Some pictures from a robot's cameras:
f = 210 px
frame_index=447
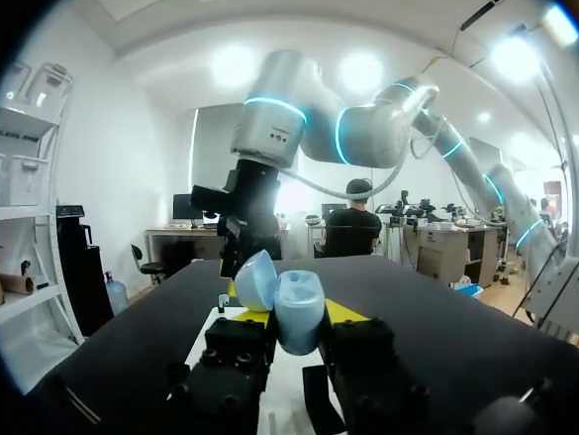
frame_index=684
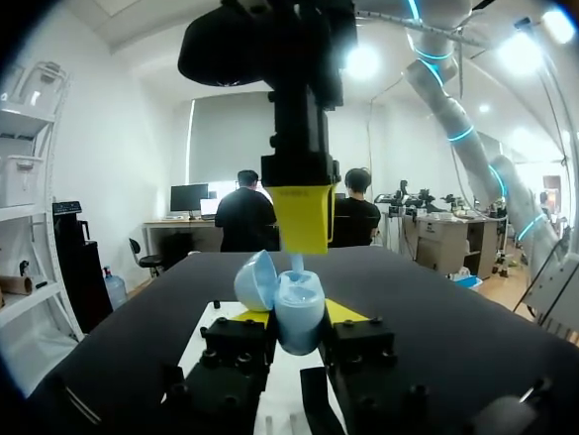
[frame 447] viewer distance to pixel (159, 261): 221 cm
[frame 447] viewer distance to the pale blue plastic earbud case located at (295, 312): 10 cm
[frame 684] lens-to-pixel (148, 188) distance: 208 cm
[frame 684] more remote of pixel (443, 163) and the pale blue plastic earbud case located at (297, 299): pixel (443, 163)
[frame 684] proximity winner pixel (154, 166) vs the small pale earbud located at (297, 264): the small pale earbud located at (297, 264)
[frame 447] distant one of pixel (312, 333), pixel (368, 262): pixel (368, 262)
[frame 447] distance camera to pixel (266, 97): 24 cm
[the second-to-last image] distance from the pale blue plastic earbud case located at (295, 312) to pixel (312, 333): 2 cm
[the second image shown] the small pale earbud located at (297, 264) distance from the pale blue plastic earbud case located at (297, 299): 2 cm
